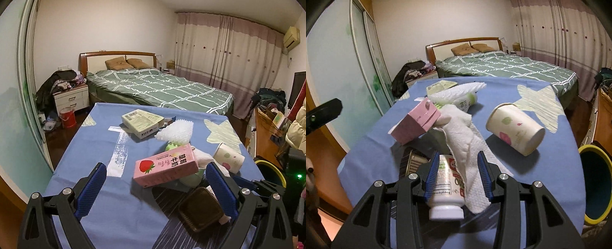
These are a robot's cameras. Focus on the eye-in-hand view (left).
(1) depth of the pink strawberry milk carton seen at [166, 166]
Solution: 8.7 inches.
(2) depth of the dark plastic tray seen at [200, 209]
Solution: 7.0 inches.
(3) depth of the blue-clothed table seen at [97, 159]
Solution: 11.9 inches.
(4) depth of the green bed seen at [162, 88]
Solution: 63.1 inches.
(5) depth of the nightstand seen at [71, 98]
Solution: 64.0 inches.
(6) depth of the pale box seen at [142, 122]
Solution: 16.2 inches.
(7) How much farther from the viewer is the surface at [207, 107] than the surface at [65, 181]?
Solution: 37.0 inches.
